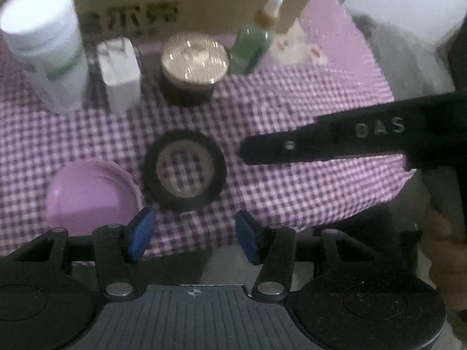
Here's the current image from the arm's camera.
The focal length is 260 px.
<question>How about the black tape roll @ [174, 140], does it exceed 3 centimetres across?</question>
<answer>Yes</answer>
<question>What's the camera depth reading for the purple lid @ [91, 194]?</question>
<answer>Roughly 17.7 centimetres</answer>
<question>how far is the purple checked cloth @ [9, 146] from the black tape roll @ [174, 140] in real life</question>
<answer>Roughly 14.3 centimetres</answer>
